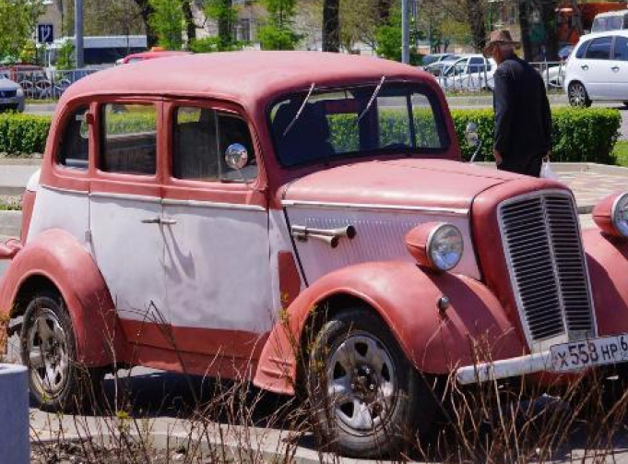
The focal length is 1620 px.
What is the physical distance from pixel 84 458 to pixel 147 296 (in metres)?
1.68

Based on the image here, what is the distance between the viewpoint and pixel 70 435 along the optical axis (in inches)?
299

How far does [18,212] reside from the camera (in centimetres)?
1853

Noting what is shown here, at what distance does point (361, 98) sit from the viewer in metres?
8.49

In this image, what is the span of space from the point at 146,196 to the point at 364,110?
48.8 inches

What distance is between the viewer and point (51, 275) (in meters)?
8.74

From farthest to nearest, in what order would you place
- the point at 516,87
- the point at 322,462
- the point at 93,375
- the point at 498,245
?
the point at 516,87 → the point at 93,375 → the point at 498,245 → the point at 322,462

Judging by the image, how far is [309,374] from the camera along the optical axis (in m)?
7.14

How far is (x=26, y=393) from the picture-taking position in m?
5.13

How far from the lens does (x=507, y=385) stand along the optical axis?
744 centimetres

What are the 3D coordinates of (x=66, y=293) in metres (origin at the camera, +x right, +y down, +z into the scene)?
(-1.31, 0.33, 8.62)

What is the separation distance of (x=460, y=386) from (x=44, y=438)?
6.43 feet

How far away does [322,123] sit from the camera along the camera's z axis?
827 cm

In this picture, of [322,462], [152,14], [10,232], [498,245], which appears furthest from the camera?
[152,14]

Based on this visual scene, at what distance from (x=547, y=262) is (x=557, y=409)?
153cm

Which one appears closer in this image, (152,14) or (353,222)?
(353,222)

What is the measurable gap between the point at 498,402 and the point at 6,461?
72.1 inches

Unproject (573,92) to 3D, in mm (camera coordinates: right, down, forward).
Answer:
(5994, -3221, 37407)

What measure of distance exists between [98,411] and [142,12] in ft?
187

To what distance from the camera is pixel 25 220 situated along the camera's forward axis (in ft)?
31.5

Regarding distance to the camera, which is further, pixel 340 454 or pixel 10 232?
pixel 10 232

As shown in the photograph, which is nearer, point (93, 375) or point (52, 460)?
point (52, 460)

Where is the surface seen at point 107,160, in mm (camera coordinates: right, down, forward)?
(-1144, -393, 9002)
